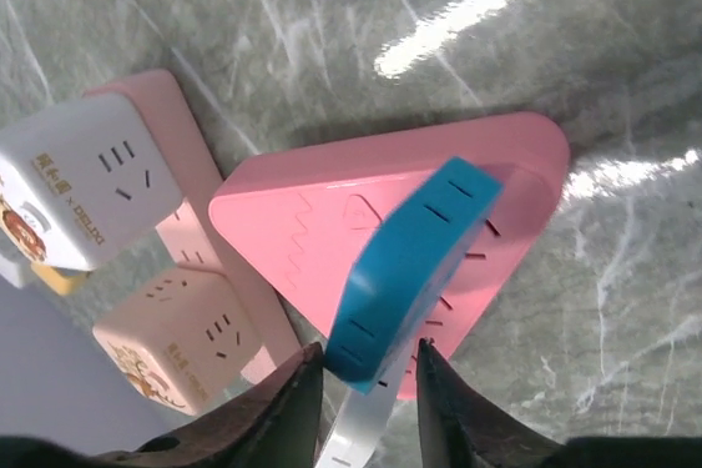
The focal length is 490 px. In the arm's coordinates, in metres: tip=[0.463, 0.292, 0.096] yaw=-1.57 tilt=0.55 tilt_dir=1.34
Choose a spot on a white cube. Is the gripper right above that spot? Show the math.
White cube: at (77, 177)
Going straight down, the gripper lands at: (368, 354)
Offset right in the image ≈ -0.137 m
Offset up in the image ≈ 0.018 m
Image right, in the arm's axes = (cos(yaw), sin(yaw)) = (cos(-1.57), sin(-1.57)) = (0.001, -1.000)
Image up, in the arm's axes = (-sin(yaw), cos(yaw)) = (1.000, 0.001)
Move = offset right × image right + offset up × image up = -0.137 × (0.001, -1.000) + 0.018 × (1.000, 0.001) = (0.018, 0.137) m
New position = tip + move = (0.463, 0.292) + (0.018, 0.137) = (0.481, 0.429) m
Length of the move = √(0.018² + 0.137²) = 0.138 m
Lined up (within 0.02 m)? 0.138 ≥ 0.02, so no
